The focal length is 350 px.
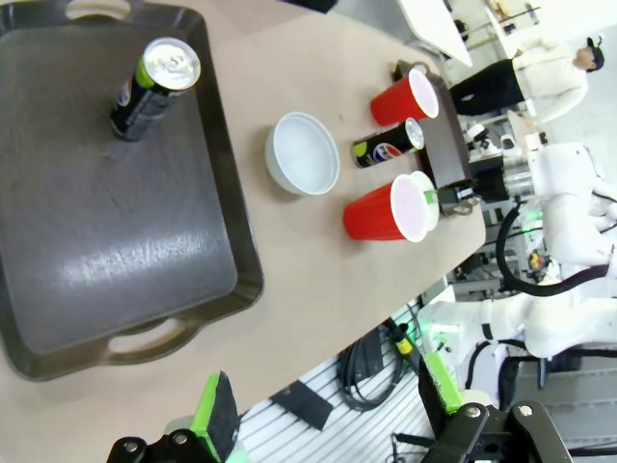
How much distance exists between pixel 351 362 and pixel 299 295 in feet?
0.93

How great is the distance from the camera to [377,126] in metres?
0.68

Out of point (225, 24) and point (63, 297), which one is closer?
point (63, 297)

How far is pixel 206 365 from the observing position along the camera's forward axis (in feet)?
1.24

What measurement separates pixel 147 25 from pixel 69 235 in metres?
0.28

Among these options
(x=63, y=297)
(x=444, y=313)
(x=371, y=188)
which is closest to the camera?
(x=63, y=297)

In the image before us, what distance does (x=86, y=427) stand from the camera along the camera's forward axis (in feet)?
0.84

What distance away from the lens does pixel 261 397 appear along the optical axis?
1.378 feet

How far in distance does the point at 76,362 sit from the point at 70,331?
1.15 inches

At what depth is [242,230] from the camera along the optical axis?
41.0 cm

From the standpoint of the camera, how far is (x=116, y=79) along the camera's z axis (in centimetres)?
32.7

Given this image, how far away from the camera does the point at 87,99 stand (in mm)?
302

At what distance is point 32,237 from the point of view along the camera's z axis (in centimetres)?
25.1

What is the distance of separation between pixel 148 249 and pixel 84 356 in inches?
5.13

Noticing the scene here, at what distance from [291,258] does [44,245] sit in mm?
320

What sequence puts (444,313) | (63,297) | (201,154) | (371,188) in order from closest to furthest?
(63,297) → (201,154) → (371,188) → (444,313)

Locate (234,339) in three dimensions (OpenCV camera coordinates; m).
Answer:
(-0.081, 0.123, 0.412)

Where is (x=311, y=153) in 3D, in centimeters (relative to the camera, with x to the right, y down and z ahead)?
(1.7, -12.8, 51.5)

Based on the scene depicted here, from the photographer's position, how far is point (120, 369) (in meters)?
0.30

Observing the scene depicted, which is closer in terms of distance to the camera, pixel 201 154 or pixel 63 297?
pixel 63 297

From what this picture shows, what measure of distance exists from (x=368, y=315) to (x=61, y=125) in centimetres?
54.2

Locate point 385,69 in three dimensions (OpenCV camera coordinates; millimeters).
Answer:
(202, -406, 757)

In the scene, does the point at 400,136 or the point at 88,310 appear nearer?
the point at 88,310
